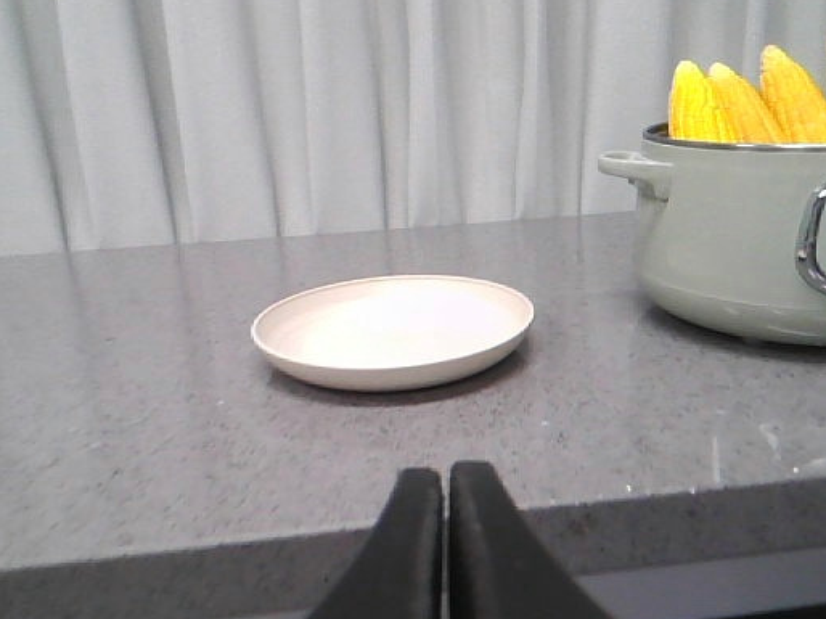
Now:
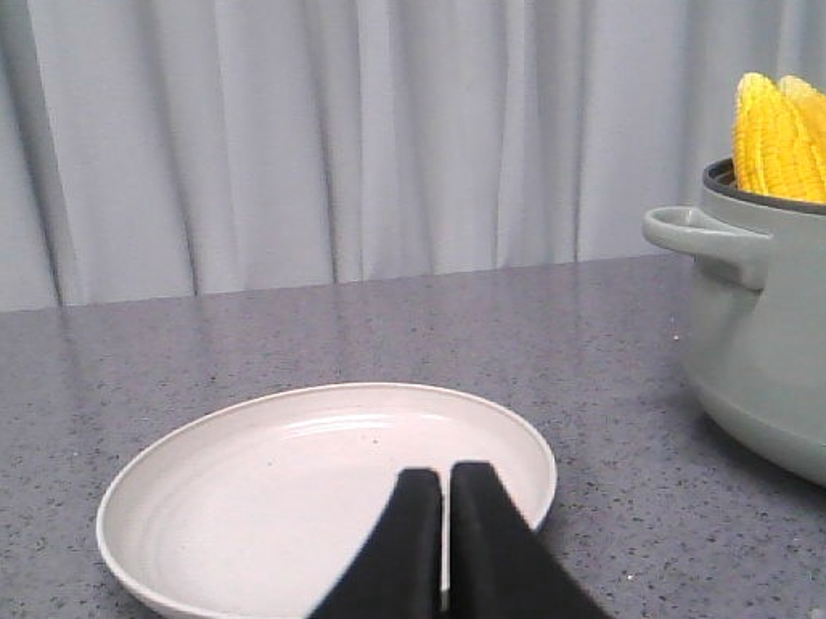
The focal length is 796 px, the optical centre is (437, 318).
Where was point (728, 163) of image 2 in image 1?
[666, 124]
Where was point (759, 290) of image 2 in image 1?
[666, 199]
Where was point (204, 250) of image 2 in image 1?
[286, 202]
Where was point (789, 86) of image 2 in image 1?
[715, 70]
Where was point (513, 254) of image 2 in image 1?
[527, 209]
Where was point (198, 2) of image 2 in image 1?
[287, 9]
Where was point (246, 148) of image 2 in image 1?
[320, 122]
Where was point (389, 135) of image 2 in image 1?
[431, 112]
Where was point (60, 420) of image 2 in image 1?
[200, 305]
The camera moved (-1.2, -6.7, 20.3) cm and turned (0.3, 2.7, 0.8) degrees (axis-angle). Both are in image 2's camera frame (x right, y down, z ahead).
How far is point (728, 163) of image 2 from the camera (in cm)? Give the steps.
Same point in image 1: (666, 124)
Lens distortion: small
With the camera's turn undone = (666, 124) rotated by (-0.3, -2.7, -0.8) degrees = (623, 128)
Disparity in x = 623 − 728 = -105 px
Pixels from centre = 623 − 437 = 186 px
Depth = (focal length × move right − pixels from centre × move ahead) / disparity = (796 × (-1.2) − 186 × 20.3) / (-105) = (-955.2 − 3775.8) / (-105) = -4731 / (-105) = 45.1 cm
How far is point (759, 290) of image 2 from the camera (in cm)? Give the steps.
Same point in image 1: (666, 199)
Lens distortion: small
With the camera's turn undone = (666, 199) rotated by (-0.3, -2.7, -0.8) degrees = (624, 202)
Disparity in x = 624 − 759 = -135 px
Pixels from centre = 624 − 437 = 187 px
Depth = (focal length × move right − pixels from centre × move ahead) / disparity = (796 × (-1.2) − 187 × 20.3) / (-135) = (-955.2 − 3796.1) / (-135) = -4751.3 / (-135) = 35.2 cm
